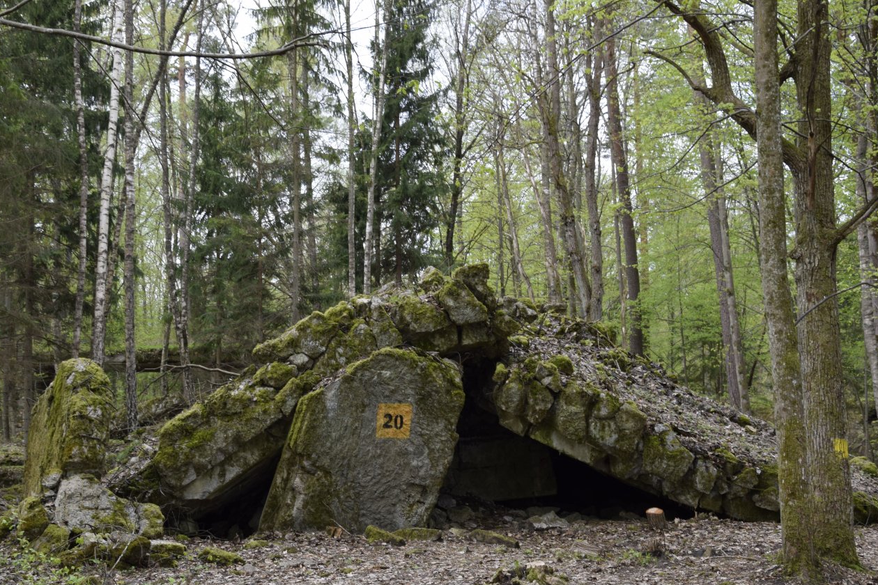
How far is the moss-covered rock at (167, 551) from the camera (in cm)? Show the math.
Edges: (148, 553), (184, 553)
Actual size ≈ 35.9 cm
Size in pixels = 184 − 148 = 36 px
Focal length ≈ 650 px
Distance = focal length × actual size ÷ size in pixels = 650 × 35.9 ÷ 36 = 648.2 cm
